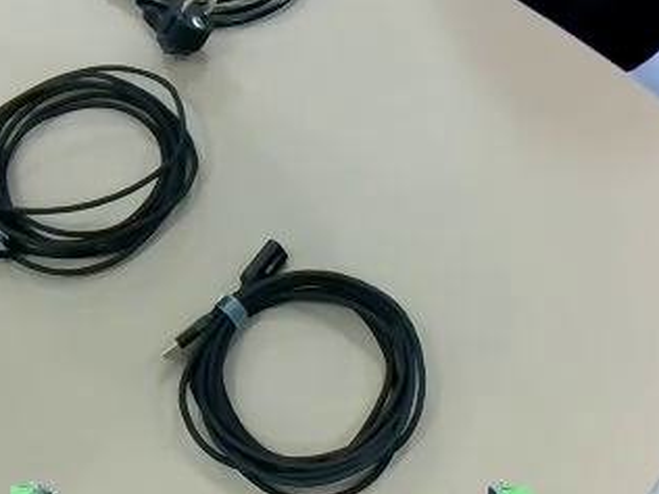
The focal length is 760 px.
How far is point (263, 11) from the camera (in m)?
0.54
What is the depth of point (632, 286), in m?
0.45
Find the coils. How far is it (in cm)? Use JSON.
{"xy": [305, 378], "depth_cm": 44.0}
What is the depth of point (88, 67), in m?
0.54
